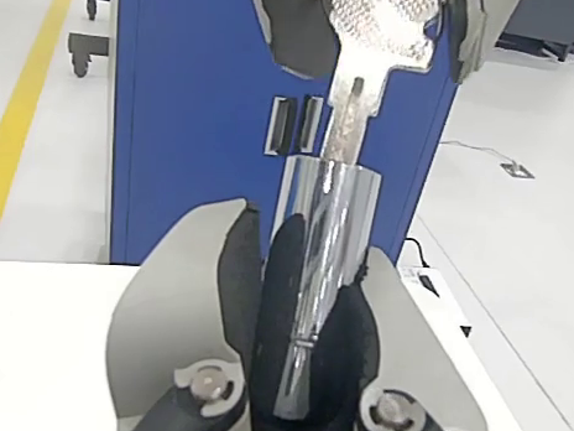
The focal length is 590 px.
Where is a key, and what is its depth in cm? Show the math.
Pixel: (380, 4)
Opposite edges: (339, 39), (432, 48)
Span in the image = sqrt((432 - 339)^2 + (48 - 39)^2) = 93 px
Real span: about 1.7 cm
Distance from the camera = focal length * real span / span in the image = 590 * 1.7 / 93 = 10.8 cm
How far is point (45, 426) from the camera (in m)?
0.38
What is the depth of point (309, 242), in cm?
11.1
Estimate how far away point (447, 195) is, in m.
2.35
